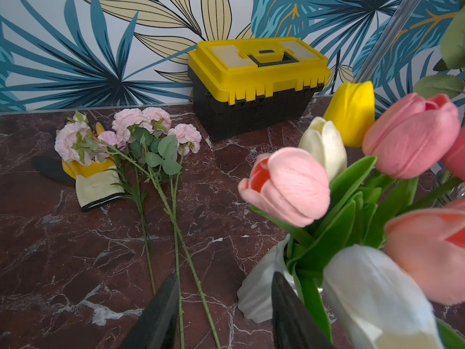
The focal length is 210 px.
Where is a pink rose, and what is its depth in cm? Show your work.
Pixel: (186, 131)
Edge pixels: (177, 125), (197, 152)
Size in the image = sqrt((197 - 177)^2 + (152 - 125)^2) = 34 px
Actual size: about 7.7 cm
Distance from the camera = focal length * actual size / size in the image = 210 * 7.7 / 34 = 47.6 cm
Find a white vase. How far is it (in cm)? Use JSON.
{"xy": [253, 294], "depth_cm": 25.5}
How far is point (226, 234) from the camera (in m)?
0.397
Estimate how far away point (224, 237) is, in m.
0.394
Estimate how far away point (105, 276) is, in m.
0.323
